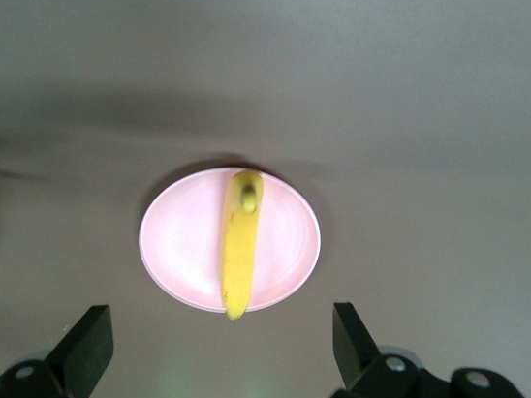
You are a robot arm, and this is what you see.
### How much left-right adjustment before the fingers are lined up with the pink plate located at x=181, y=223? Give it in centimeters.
Left by 5.9 centimeters.

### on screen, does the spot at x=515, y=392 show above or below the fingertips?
Below.

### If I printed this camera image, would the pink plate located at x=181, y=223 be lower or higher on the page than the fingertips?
Higher.

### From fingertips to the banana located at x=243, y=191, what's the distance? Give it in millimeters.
177 millimeters.

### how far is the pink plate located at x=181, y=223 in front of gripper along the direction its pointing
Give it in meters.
0.245 meters.

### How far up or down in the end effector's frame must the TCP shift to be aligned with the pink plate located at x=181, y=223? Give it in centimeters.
Down by 2.2 centimeters.

